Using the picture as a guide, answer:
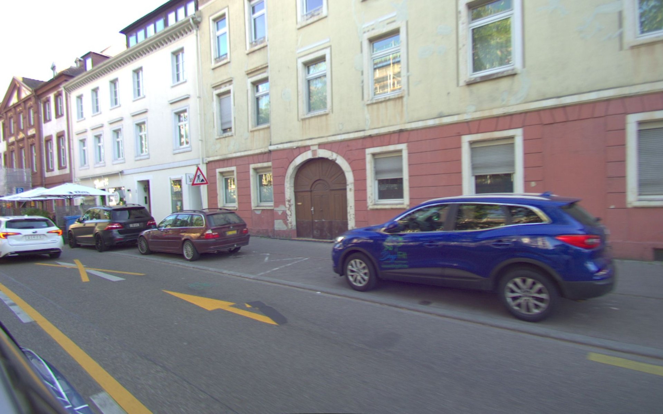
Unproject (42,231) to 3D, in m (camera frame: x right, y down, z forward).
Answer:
(-8.32, 0.73, 10.11)

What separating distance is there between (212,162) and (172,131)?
3640 millimetres

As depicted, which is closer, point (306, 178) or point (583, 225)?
point (583, 225)

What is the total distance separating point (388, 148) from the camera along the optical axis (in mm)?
10550

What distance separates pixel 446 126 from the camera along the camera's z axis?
9.47m

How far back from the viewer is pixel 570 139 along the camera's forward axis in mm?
7790

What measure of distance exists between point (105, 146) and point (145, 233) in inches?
571

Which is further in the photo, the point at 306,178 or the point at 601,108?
the point at 306,178

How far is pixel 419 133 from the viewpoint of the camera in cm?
992

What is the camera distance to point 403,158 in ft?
33.8

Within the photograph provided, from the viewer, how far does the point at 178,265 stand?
9.57m

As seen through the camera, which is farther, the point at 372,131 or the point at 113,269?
the point at 372,131

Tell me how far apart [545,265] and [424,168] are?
574 cm

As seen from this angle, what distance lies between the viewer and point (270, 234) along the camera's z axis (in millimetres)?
14141

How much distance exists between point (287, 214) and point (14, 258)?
8.14 m

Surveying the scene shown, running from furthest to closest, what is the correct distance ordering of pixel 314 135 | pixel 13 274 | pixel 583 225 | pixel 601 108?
1. pixel 314 135
2. pixel 13 274
3. pixel 601 108
4. pixel 583 225

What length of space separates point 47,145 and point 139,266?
26.1 meters

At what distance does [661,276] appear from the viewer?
240 inches

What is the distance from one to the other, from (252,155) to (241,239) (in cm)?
530

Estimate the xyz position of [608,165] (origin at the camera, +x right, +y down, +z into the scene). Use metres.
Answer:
(6.09, -0.85, 7.43)

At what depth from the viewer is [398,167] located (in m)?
10.6

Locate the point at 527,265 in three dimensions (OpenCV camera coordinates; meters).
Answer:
(2.67, 0.77, 4.57)

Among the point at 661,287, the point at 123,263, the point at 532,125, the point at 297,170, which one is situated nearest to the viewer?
the point at 661,287
